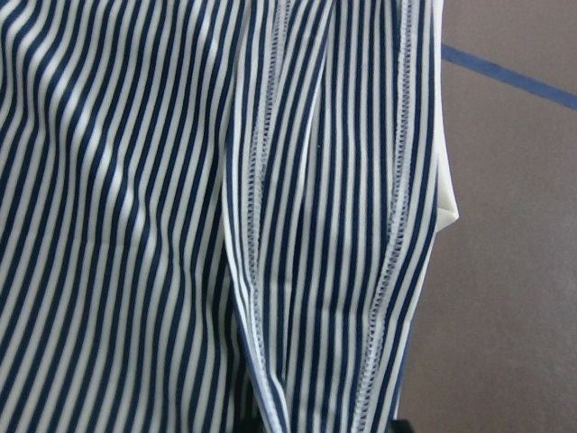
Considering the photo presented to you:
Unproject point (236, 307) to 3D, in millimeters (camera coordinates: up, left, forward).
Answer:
(-38, 22, 171)

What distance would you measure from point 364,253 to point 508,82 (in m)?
0.148

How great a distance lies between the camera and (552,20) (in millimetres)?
263

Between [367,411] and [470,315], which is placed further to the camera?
[470,315]

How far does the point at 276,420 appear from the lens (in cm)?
15.9

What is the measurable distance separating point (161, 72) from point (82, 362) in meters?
0.128

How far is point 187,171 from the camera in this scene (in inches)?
7.18

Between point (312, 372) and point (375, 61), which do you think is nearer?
point (312, 372)

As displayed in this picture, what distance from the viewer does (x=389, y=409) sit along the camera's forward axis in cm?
17.1

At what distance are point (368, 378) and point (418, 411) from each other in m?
0.037

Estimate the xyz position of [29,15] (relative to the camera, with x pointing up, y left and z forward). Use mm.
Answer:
(89, 116, 184)

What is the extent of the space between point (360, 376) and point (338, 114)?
11.7 cm

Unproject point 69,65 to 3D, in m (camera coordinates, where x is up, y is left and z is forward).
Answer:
(0.066, 0.096, 0.182)

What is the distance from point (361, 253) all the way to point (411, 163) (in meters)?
0.050

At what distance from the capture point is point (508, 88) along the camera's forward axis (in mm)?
242

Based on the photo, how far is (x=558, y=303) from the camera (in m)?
0.214

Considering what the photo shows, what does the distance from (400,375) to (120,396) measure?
11.3 centimetres

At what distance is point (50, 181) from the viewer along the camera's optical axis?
17.2 centimetres

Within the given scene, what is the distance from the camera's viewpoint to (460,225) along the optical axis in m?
0.214

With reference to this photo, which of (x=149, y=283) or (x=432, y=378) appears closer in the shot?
(x=149, y=283)

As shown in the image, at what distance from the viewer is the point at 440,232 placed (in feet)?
0.690
